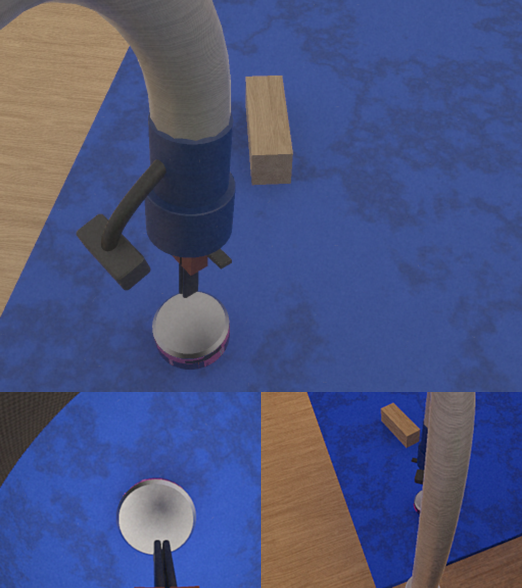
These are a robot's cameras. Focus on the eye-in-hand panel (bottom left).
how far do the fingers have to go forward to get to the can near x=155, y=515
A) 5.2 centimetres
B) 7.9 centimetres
A

